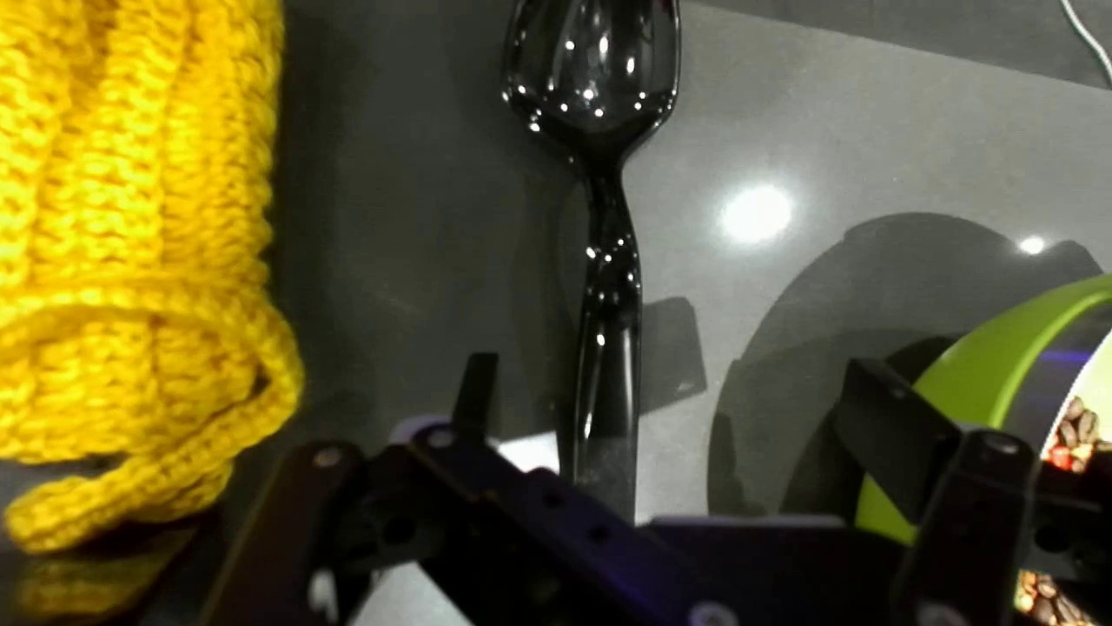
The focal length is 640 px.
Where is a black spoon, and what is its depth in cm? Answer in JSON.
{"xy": [592, 49], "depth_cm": 18.5}
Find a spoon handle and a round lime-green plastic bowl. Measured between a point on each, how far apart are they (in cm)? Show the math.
Spoon handle: at (608, 385), depth: about 18.8 cm
Round lime-green plastic bowl: at (970, 383), depth: about 17.2 cm
Gap in the image plane: about 9.7 cm
Depth gap = 18.8 - 17.2 = 1.6 cm
Distance = sqrt(gap in the image plane^2 + depth gap^2) = sqrt(9.7^2 + 1.6^2) = 9.8 cm
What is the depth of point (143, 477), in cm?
15.5
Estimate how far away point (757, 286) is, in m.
0.227
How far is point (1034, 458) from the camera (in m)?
0.113
